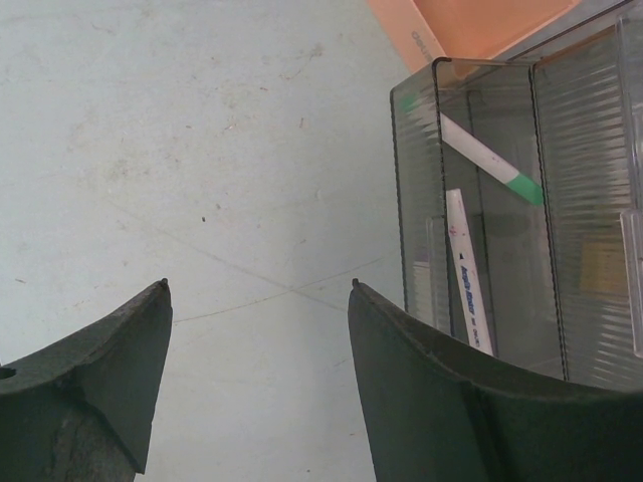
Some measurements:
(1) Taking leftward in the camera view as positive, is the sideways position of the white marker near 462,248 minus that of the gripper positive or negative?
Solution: negative
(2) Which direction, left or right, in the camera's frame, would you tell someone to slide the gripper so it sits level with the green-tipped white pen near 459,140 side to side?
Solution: right
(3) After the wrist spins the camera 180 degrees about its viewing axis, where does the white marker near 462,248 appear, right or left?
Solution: left
